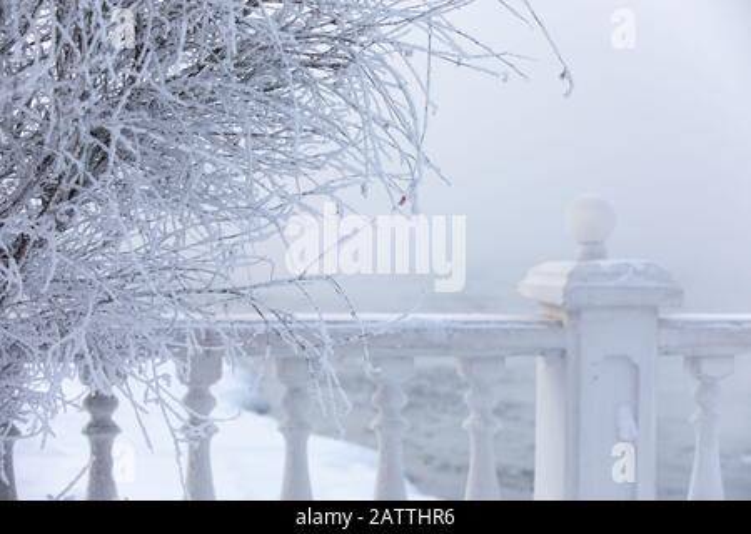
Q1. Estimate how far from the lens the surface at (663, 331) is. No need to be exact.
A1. 4.0 m.

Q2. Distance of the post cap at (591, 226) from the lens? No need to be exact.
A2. 4.1 m.

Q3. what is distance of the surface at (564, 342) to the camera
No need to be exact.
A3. 4.0 m.

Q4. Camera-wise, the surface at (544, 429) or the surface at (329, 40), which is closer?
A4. The surface at (329, 40).

